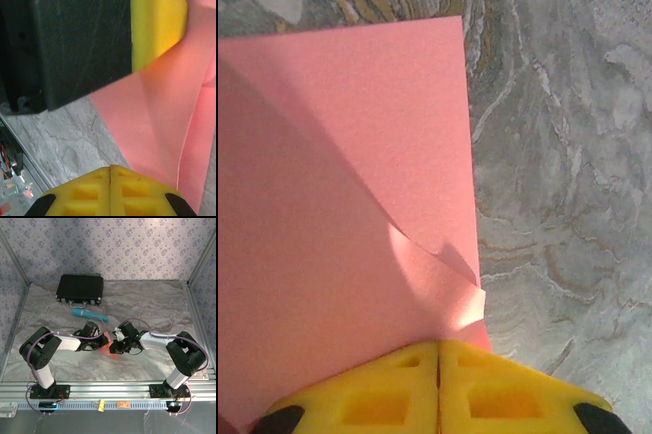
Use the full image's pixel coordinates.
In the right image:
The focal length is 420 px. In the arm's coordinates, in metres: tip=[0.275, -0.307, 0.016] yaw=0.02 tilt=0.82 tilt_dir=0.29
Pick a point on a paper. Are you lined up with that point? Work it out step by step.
Paper: at (297, 217)
Spot straight below the gripper: (430, 360)
Error right in the image ≈ -0.029 m
Error up in the image ≈ 0.040 m
Image right, in the arm's axes = (cos(yaw), sin(yaw)) = (cos(0.02), sin(0.02)) = (1.000, 0.020)
Image up, in the arm's axes = (-sin(yaw), cos(yaw)) = (-0.020, 1.000)
Move = error right × image right + error up × image up = -0.029 × (1.000, 0.020) + 0.040 × (-0.020, 1.000) = (-0.030, 0.039) m
Goal = tip + move = (0.275, -0.307) + (-0.030, 0.039) = (0.245, -0.268) m
Length of the move = √((-0.030)² + 0.039²) = 0.049 m
Lined up (within 0.02 m)? 0.049 ≥ 0.02, so no
